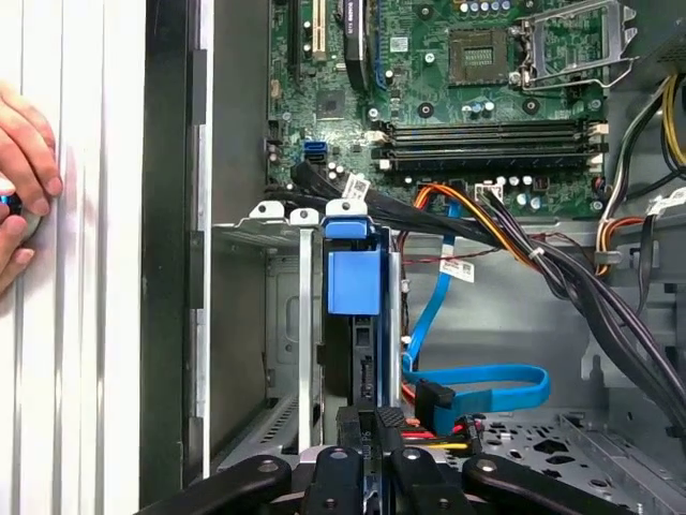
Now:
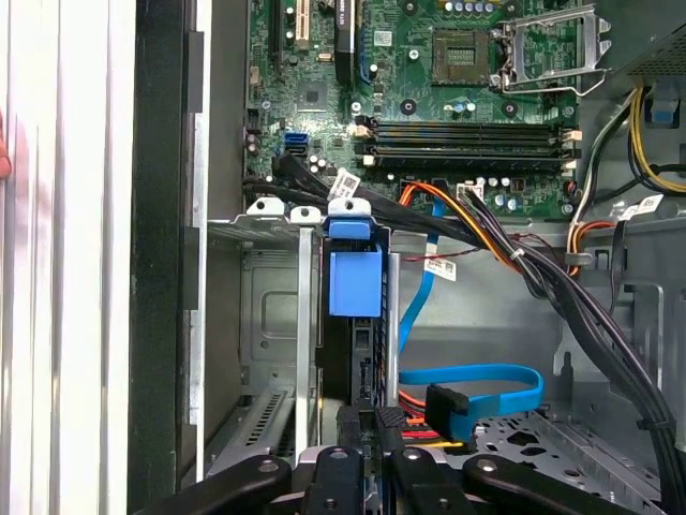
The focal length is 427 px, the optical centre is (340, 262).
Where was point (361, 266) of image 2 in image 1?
[359, 265]
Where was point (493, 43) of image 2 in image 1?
[512, 40]
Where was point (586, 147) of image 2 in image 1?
[616, 141]
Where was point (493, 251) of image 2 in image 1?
[511, 251]
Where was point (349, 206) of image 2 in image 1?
[347, 207]
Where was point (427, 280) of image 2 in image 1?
[442, 282]
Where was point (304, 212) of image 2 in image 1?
[303, 214]
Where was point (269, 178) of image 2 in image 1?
[290, 186]
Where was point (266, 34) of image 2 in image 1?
[285, 49]
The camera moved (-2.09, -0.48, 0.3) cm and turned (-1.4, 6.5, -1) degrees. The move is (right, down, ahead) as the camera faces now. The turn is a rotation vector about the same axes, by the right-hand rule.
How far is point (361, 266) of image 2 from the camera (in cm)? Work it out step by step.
Same point in image 1: (359, 265)
Lens distortion: small
With the camera's turn undone = (359, 265) rotated by (1.4, -6.5, 1) degrees = (311, 254)
Shift in x = 311 − 361 = -50 px
Pixels from centre = 311 − 340 = -29 px
Depth = (focal length × move right − pixels from centre × move ahead) / shift = (427 × (-2.09) − (-29) × 0.3) / (-50) = (-892.43 − (-8.7)) / (-50) = -883.73 / (-50) = 17.7 cm
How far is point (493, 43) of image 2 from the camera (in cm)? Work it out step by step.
Same point in image 1: (512, 40)
Lens distortion: small
With the camera's turn undone = (512, 40) rotated by (1.4, -6.5, 1) degrees = (463, 38)
Shift in x = 463 − 493 = -30 px
Pixels from centre = 463 − 340 = 123 px
Depth = (focal length × move right − pixels from centre × move ahead) / shift = (427 × (-2.09) − 123 × 0.3) / (-30) = (-892.43 − 36.9) / (-30) = -929.33 / (-30) = 31.0 cm
